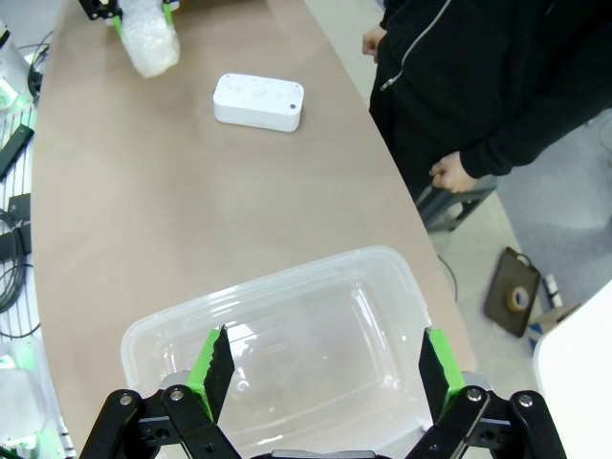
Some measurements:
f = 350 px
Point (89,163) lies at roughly nineteen inches from the camera.
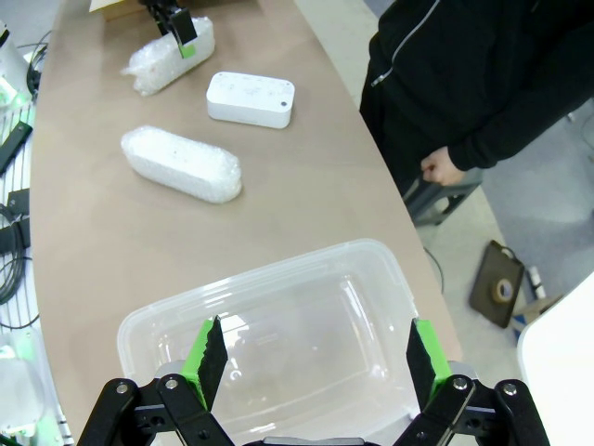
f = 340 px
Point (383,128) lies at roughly twenty-nine inches from the camera.
